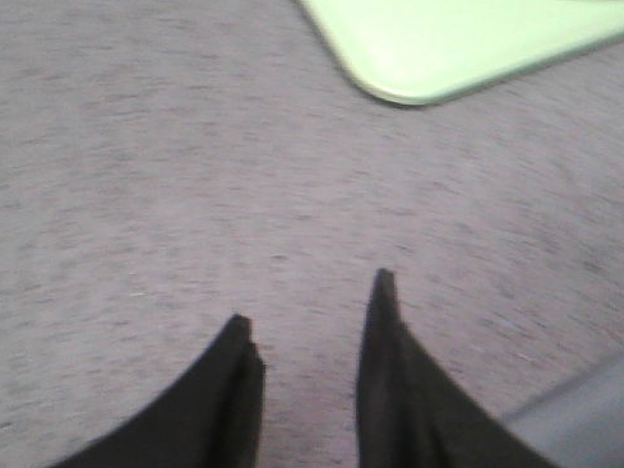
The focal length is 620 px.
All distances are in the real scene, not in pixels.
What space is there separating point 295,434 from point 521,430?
0.091 m

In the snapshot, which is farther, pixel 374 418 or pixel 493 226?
pixel 493 226

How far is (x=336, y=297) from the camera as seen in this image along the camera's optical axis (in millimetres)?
275

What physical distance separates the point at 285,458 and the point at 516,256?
13.8 centimetres

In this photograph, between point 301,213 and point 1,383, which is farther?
point 301,213

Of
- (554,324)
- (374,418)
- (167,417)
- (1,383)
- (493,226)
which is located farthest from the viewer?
(493,226)

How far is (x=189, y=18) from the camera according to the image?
13.54 inches

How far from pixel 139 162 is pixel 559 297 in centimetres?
20.4

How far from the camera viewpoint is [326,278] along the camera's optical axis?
0.279m

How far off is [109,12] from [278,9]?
92mm

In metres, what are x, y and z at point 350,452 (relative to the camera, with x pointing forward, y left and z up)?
(0.246, -0.015, -0.085)

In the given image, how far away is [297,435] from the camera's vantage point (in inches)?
9.73

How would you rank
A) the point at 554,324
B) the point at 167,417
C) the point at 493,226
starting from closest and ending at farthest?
the point at 167,417 < the point at 554,324 < the point at 493,226

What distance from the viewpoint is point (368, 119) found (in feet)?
1.055

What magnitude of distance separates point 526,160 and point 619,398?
121 millimetres

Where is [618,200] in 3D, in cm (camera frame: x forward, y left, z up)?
(31.1, -15.2, 1.7)

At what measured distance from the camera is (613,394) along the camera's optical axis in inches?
10.40

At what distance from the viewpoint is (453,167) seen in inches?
12.29

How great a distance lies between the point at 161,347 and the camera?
0.259 meters

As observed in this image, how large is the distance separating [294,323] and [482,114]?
0.506 feet

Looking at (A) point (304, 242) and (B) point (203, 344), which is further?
(A) point (304, 242)

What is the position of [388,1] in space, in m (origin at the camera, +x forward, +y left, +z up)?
(0.361, -0.044, 0.135)

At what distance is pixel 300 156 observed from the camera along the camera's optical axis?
0.308m
